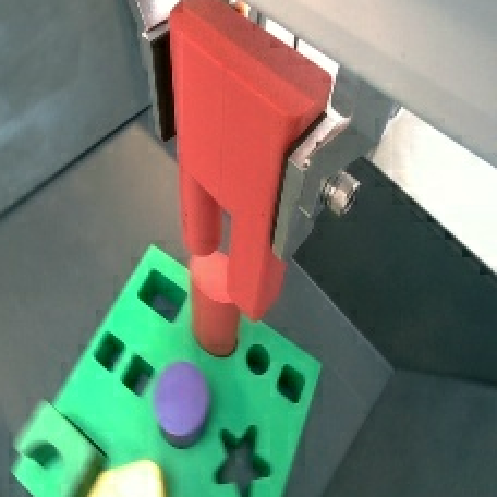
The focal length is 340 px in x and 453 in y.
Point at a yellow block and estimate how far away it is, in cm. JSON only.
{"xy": [136, 491], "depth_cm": 27.4}
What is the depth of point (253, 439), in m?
0.358
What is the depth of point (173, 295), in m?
0.432
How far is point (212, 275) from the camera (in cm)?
30.2
